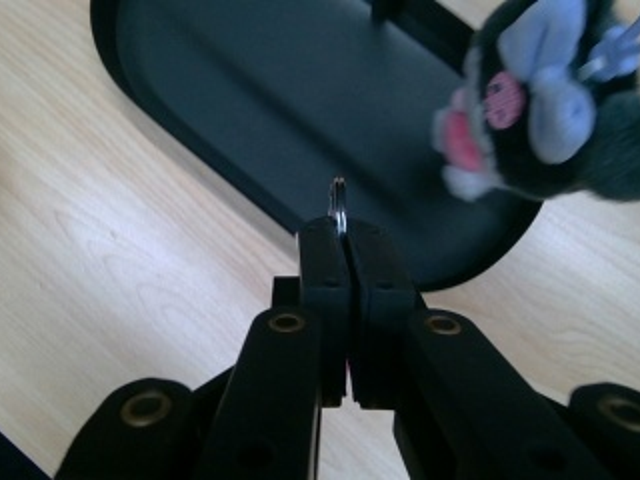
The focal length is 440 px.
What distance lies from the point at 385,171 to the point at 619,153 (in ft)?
0.475

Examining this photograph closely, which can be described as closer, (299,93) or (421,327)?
(421,327)

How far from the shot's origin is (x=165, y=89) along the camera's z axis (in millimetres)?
282

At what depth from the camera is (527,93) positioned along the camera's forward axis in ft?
0.498

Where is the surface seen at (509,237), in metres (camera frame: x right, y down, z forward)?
(0.115, -0.002, 0.269)

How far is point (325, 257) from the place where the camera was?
8.8cm

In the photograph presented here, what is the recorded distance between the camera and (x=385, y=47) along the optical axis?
10.86 inches

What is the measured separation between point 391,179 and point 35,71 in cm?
25.1

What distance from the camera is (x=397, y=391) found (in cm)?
8.0

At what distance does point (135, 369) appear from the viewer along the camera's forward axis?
0.280 metres

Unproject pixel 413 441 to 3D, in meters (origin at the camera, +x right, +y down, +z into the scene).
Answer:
(0.015, 0.033, 0.072)

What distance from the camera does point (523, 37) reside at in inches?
5.74

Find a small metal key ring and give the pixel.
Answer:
(339, 197)

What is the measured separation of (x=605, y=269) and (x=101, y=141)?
33.1cm

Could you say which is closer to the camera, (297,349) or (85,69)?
(297,349)

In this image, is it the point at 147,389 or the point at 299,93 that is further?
the point at 299,93

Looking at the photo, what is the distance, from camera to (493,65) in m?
0.158

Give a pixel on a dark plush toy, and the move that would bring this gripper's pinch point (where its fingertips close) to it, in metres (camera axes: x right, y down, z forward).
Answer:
[571, 111], offset (0.076, -0.048, 0.028)

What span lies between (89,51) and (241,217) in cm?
15.4
